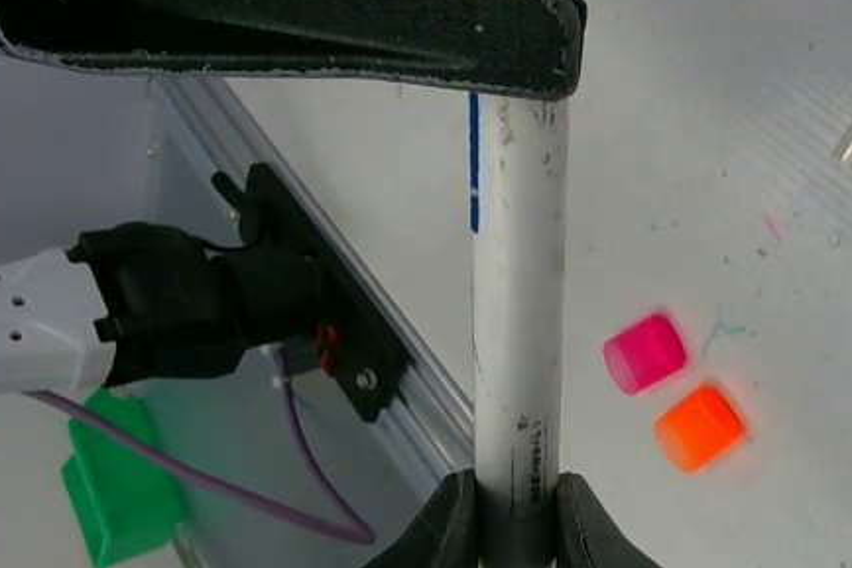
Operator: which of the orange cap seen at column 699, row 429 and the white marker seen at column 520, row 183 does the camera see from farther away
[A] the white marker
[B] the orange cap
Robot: B
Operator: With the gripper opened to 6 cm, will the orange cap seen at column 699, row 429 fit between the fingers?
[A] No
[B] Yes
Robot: B
